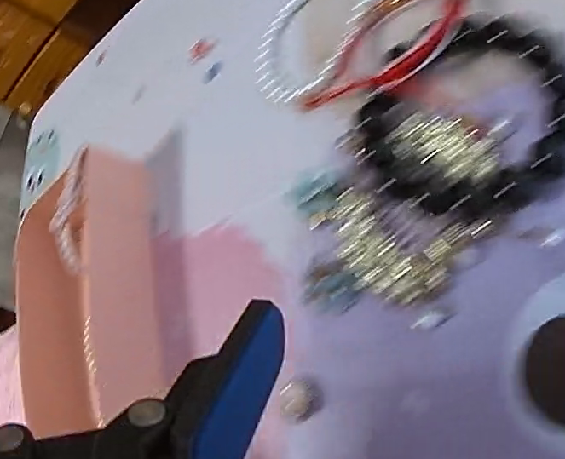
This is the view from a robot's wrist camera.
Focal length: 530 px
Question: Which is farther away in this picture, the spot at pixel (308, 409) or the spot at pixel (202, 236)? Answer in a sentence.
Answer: The spot at pixel (202, 236) sits farther back.

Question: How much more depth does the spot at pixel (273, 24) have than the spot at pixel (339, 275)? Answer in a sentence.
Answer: The spot at pixel (273, 24) is 6.6 cm farther back.

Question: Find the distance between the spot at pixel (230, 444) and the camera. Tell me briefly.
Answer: Roughly 8.8 cm from the viewpoint.

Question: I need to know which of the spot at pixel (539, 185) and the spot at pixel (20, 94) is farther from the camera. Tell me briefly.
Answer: the spot at pixel (20, 94)

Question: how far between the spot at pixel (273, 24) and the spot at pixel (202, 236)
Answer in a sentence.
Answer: The distance is about 12.4 cm.

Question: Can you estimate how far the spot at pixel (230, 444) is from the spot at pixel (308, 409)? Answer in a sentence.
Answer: I'd say 13.5 cm.

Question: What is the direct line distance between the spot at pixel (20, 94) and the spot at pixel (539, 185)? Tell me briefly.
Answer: About 124.0 cm.

